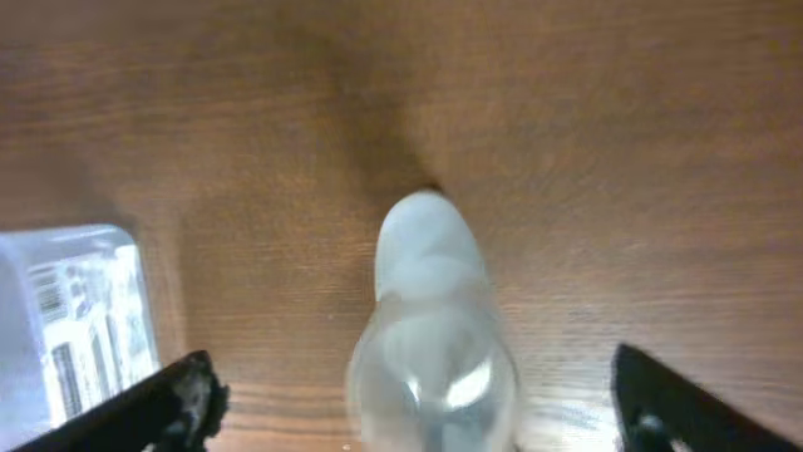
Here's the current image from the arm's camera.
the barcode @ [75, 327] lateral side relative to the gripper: left
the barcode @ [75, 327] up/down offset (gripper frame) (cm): down by 3.6
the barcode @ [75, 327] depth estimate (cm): 16.5
